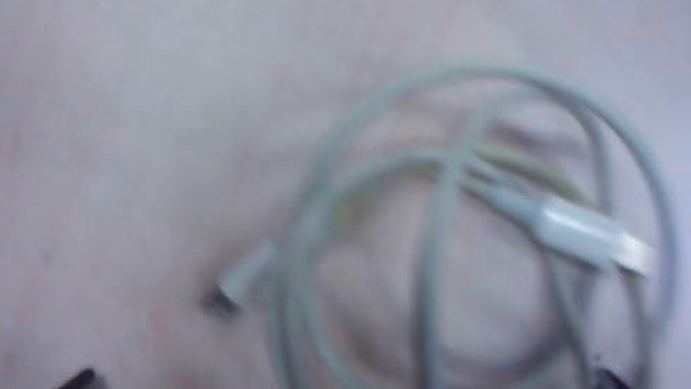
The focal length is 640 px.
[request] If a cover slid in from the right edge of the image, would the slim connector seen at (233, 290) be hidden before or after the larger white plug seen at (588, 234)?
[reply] after
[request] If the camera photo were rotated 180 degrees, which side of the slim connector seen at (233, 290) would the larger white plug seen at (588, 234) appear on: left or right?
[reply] left
